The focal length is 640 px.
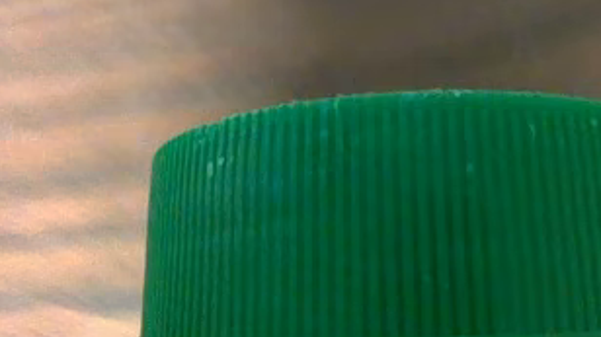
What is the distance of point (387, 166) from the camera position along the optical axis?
0.06 metres

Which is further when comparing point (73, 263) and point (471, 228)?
point (73, 263)

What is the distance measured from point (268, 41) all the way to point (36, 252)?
0.07 m

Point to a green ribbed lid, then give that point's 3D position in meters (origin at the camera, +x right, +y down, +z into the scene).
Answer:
(418, 221), at (0.011, 0.005, 0.058)

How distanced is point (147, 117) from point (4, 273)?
0.158ft

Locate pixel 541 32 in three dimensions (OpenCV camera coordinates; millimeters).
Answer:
(55, -31, 138)

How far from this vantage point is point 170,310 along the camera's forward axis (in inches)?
2.79

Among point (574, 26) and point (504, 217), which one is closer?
point (504, 217)

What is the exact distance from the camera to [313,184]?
0.202ft

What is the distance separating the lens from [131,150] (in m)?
0.15

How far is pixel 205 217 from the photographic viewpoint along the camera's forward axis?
6.9 centimetres

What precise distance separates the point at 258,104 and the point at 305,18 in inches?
0.89

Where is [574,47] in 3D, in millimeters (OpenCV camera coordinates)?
(62, -28, 136)

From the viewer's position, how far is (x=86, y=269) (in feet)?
0.50

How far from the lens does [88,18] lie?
0.16m

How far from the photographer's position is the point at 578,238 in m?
0.06

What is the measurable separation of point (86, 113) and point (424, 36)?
0.08 metres

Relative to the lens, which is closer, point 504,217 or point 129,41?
point 504,217
